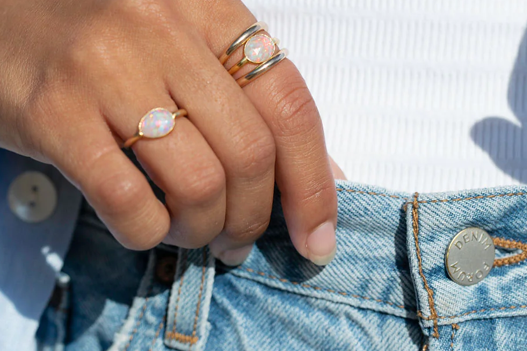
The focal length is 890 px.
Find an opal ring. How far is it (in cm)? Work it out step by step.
Pixel: (156, 124)
Edge pixels: (122, 146), (185, 109)
Apparent size = sqrt((185 - 122)^2 + (146 - 109)^2) = 73 px
Real size ≈ 2.1 cm
Depth = focal length * real size / apparent size = 890 * 2.1 / 73 = 25.6 cm
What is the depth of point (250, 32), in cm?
26.6
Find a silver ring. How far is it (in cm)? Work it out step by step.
Pixel: (263, 68)
Edge pixels: (238, 83), (289, 50)
Apparent size = sqrt((289 - 238)^2 + (83 - 50)^2) = 61 px
Real size ≈ 1.8 cm
Depth = focal length * real size / apparent size = 890 * 1.8 / 61 = 26.3 cm
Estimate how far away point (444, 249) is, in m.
0.274
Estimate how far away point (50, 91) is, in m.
0.257
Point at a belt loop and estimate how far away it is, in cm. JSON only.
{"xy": [191, 301], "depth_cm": 29.6}
